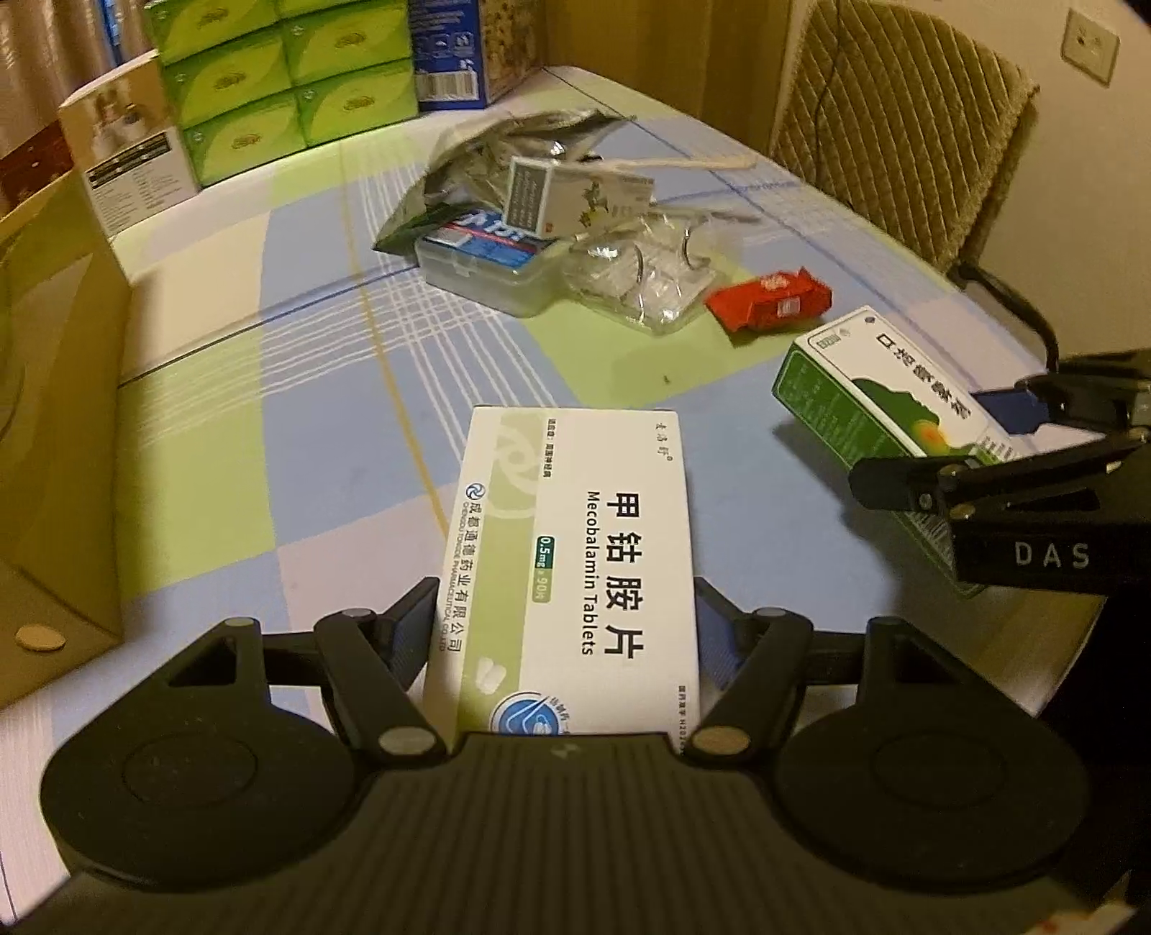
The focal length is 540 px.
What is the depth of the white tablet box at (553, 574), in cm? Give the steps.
Actual span ≈ 6.8 cm
Edge pixels: (442, 570), (692, 580)
Span in the image = √((692 - 442)² + (580 - 570)²) = 250 px
Distance = focal length · actual span / span in the image = 540 · 6.8 / 250 = 14.7 cm
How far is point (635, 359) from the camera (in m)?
0.26
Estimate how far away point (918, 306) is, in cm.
29.5
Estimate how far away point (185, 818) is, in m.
0.04
